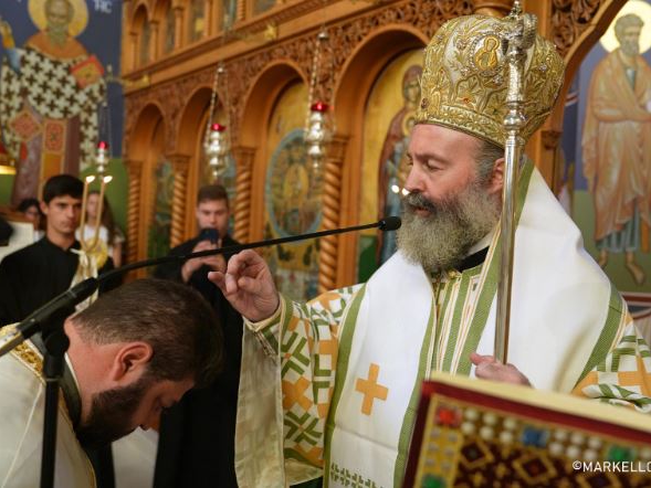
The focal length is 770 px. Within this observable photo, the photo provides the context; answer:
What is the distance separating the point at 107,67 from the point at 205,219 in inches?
293

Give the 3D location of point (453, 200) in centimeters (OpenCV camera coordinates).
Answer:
(37, -13, 221)

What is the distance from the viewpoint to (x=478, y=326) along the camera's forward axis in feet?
6.78

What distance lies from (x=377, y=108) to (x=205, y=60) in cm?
328

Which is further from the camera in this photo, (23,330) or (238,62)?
(238,62)

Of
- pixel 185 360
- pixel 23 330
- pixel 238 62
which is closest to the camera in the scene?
pixel 23 330

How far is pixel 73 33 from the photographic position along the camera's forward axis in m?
11.5

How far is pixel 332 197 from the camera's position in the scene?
6.12m

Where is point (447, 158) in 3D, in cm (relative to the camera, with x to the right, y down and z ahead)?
(36, -25, 224)

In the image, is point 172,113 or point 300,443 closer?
point 300,443

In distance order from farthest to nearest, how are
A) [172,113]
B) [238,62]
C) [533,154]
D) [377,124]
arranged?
[172,113] → [238,62] → [377,124] → [533,154]

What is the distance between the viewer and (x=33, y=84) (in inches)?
442

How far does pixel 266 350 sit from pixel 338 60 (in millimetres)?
4166

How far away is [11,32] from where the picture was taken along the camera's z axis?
1111 cm

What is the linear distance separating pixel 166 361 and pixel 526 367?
897mm

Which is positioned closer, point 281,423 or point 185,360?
point 185,360

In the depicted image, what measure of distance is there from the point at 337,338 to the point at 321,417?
0.82 feet

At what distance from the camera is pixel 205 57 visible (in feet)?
28.1

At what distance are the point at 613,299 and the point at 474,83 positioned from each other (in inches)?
30.2

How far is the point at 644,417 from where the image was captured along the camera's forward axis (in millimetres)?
823

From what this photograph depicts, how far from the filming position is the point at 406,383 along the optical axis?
214 cm

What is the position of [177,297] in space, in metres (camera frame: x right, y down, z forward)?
(-0.32, 0.12, 1.66)

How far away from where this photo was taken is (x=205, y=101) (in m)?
8.91
